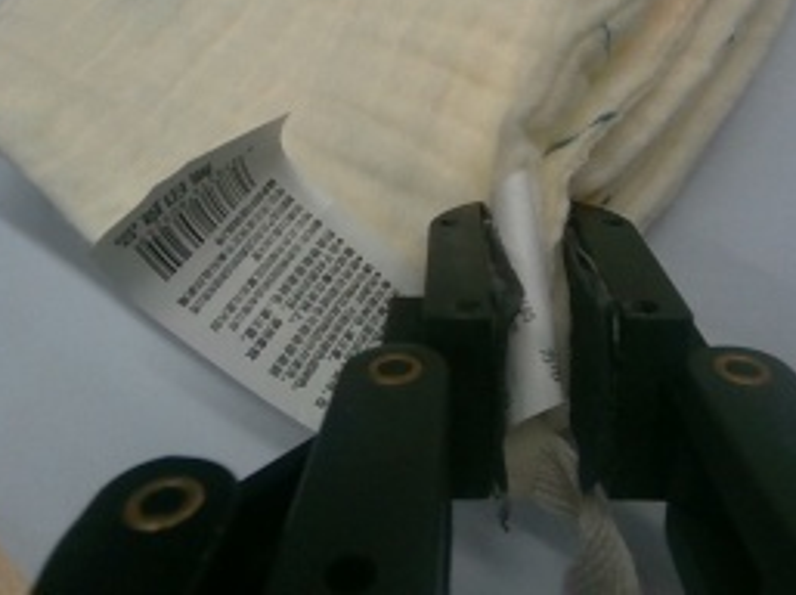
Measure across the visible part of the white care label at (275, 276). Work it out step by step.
Actual size ≈ 3.6 cm
Opposite edges: (187, 344), (332, 233)
Size in the image = √((332 - 187)² + (344 - 233)²) = 183 px
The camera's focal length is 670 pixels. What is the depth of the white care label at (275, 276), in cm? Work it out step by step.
Distance = focal length · actual size / size in the image = 670 · 3.6 / 183 = 13.2 cm
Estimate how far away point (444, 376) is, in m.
0.070
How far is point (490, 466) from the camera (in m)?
0.080
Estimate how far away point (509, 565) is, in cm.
9.7
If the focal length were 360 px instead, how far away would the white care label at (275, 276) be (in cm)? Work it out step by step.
Distance = focal length · actual size / size in the image = 360 · 3.6 / 183 = 7.1 cm
